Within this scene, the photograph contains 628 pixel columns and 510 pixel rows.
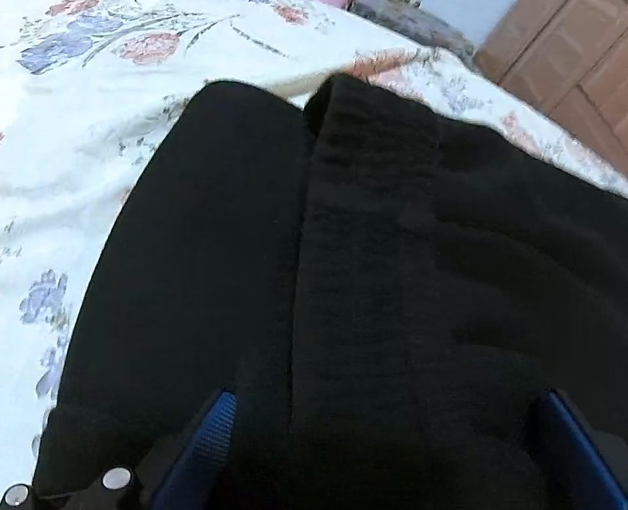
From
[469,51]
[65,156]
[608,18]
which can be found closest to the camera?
[65,156]

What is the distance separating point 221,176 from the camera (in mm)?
162

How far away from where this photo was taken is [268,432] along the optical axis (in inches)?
4.10

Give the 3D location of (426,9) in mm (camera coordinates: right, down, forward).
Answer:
(435, -1093, 1509)

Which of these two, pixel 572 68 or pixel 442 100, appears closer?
pixel 442 100

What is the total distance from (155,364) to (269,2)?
1.296 feet

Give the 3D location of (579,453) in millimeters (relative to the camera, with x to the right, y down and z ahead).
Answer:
(59, 45, 70)

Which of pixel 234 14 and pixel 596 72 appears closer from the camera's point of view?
pixel 234 14

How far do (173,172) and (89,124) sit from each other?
3.58 inches

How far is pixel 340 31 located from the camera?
0.378 m

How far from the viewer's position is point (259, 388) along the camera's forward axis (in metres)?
0.112

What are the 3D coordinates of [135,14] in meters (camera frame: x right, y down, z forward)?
(-0.167, -0.211, 0.288)

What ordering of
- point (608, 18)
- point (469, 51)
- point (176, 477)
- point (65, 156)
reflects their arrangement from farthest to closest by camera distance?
point (469, 51) > point (608, 18) > point (65, 156) > point (176, 477)

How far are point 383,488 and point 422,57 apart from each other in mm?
426

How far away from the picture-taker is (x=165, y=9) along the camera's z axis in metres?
0.303

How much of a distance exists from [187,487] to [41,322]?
0.106 m

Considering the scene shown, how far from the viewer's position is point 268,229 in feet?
0.494

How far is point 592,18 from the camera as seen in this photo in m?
0.853

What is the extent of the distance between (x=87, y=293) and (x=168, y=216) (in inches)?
1.65

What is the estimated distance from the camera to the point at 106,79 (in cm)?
22.5

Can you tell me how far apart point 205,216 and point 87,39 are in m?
0.233

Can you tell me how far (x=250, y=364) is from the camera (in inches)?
4.65

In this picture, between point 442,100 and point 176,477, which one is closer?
point 176,477
